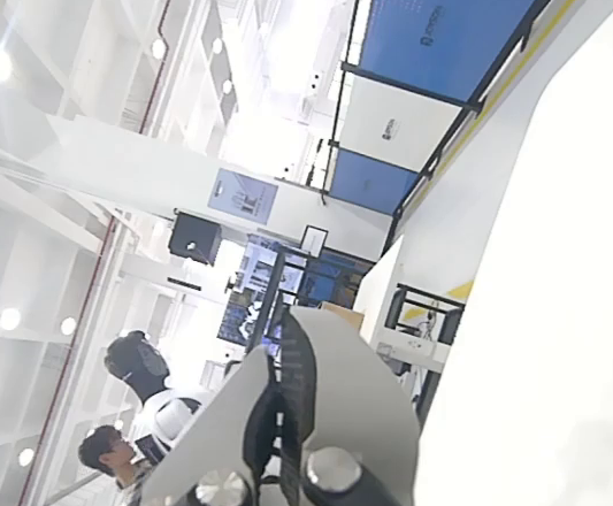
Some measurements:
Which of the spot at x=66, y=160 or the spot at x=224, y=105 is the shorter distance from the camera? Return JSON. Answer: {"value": "spot at x=66, y=160"}
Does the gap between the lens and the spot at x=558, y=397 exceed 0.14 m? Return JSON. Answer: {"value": true}
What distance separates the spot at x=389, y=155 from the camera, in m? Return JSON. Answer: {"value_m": 4.95}
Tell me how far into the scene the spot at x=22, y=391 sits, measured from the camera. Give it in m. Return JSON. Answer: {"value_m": 4.52}
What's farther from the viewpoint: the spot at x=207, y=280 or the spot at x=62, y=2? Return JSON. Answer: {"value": "spot at x=207, y=280"}
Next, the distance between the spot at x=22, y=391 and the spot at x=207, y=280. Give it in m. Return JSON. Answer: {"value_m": 2.03}
